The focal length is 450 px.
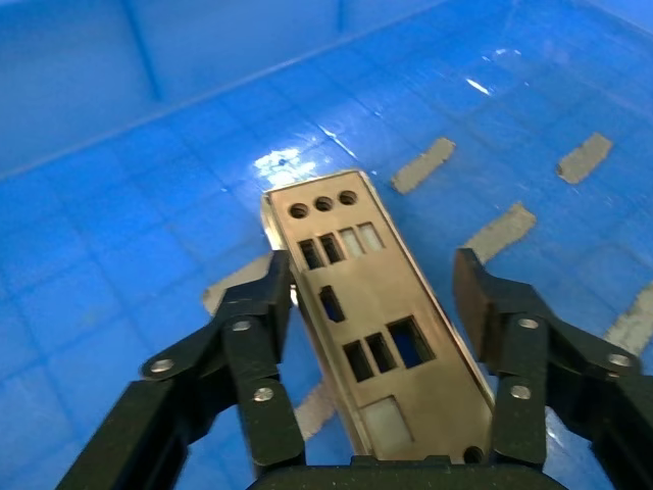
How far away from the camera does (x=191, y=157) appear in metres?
0.21

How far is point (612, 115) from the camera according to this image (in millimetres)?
234

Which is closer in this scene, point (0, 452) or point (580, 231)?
point (0, 452)

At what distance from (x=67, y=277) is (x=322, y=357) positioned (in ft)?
0.34

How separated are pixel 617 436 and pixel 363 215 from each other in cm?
11.1

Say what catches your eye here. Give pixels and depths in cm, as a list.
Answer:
- plate (368, 316): 15.2 cm

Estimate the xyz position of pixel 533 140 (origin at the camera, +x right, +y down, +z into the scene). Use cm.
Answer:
(10.4, -5.3, 22.0)

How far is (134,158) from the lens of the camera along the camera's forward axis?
207 millimetres

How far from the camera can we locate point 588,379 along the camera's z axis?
10.1cm

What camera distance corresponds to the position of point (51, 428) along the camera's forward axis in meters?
0.14

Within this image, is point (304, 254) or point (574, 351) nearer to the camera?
point (574, 351)

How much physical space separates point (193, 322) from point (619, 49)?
11.72 inches

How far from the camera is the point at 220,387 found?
0.371 feet

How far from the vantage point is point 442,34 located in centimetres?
27.3

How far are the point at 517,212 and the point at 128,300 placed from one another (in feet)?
0.54

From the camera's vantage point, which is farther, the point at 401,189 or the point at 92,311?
the point at 401,189

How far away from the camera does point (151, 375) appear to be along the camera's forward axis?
0.10 meters

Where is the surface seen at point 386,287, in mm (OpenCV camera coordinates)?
(22, 15, 159)
